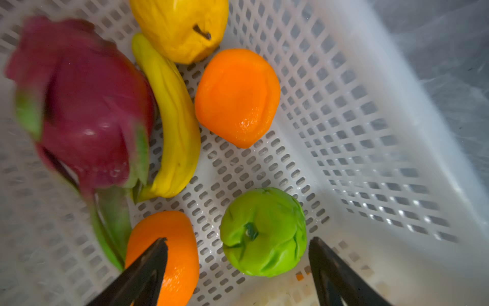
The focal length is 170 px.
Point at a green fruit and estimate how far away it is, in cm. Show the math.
Position in the image: (263, 231)
Edges: (220, 236), (305, 229)
Size in the image = √((305 - 220)² + (236 - 229)²) = 85 px
True size ≈ 7.0 cm
Depth = focal length · true size / size in the image = 170 · 7.0 / 85 = 14.0 cm
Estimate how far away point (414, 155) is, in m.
0.089
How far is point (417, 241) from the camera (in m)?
0.116
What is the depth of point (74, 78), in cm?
10.7
